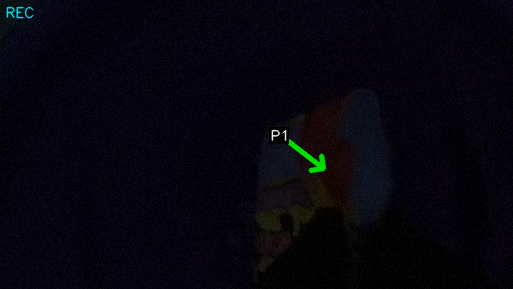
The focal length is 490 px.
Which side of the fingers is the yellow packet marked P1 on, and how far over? Left by 0.9 cm.
